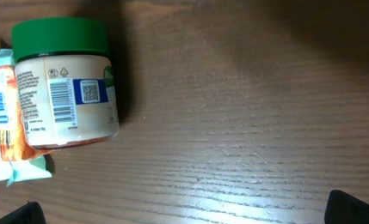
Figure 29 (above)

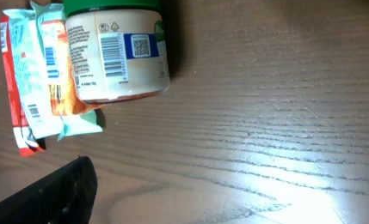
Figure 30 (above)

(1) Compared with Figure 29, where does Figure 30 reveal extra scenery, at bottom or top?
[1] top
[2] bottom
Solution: [2]
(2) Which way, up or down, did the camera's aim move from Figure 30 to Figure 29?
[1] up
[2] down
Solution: [1]
